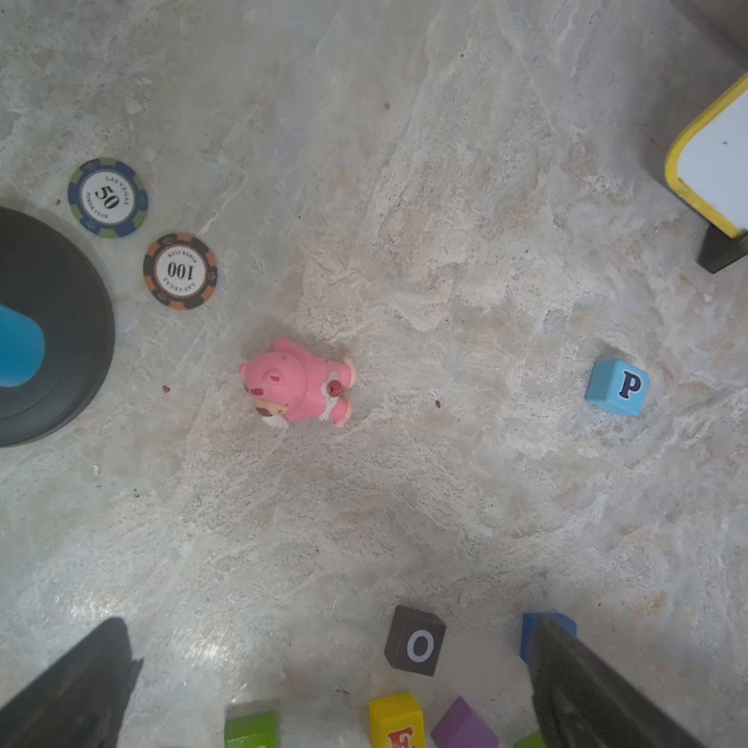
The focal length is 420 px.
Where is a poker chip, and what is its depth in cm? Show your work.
Pixel: (106, 193)
Opposite edges: (79, 222), (136, 173)
Span in pixels = √((136 − 79)² + (222 − 173)²) = 75 px
True span ≈ 3.9 cm
Distance = focal length × true span / span in pixels = 420 × 3.9 / 75 = 21.8 cm
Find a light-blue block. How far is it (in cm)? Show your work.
Pixel: (618, 388)
Opposite edges: (611, 411), (624, 362)
Span in pixels = √((624 − 611)² + (411 − 362)²) = 51 px
True span ≈ 3.2 cm
Distance = focal length × true span / span in pixels = 420 × 3.2 / 51 = 26.4 cm
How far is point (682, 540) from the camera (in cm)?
30.7
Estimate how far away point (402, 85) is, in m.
0.261
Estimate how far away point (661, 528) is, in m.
0.304
